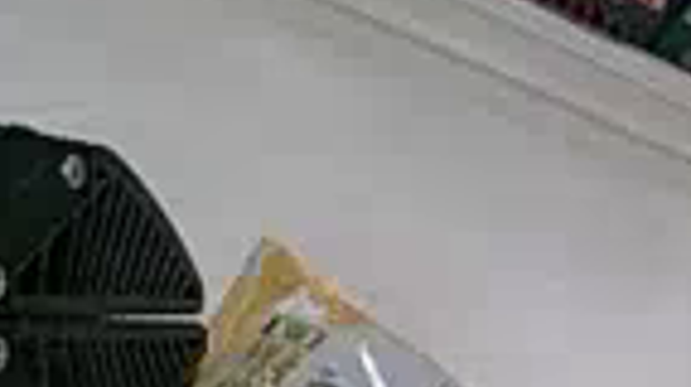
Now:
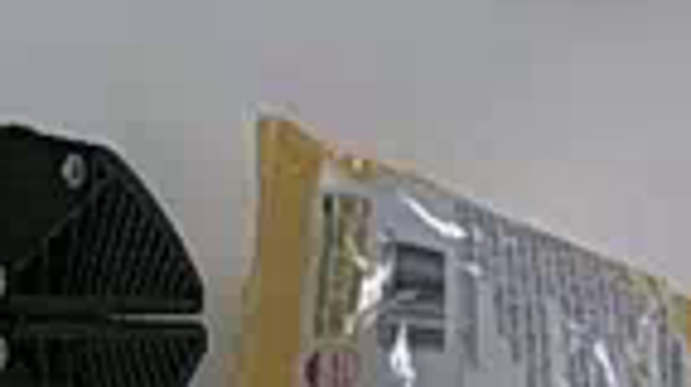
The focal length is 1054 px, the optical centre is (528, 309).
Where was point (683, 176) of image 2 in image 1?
out of view
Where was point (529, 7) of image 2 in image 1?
[561, 282]
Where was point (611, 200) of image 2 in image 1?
out of view
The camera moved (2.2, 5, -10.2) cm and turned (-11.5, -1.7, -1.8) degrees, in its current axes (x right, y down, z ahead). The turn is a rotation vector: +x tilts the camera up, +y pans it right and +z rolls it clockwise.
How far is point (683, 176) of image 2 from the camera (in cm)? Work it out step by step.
Match in image 1: out of view, so can't triangulate
Depth by eye ~ 44.1 cm
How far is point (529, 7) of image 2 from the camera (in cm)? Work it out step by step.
Match in image 1: (561, 282)
Lens distortion: small
With the camera's turn undone = (561, 282) rotated by (11.5, 1.7, 1.8) degrees = (598, 68)
Disparity in x = 598 - 529 = 69 px
Pixels from centre = 598 - 528 = 70 px
Depth = (focal length * move right - pixels from centre * move ahead) / disparity = (1054 * 2.2 - 70 * (-10.2)) / 69 = (2318.8 - (-714)) / 69 = 3032.8 / 69 = 44.0 cm
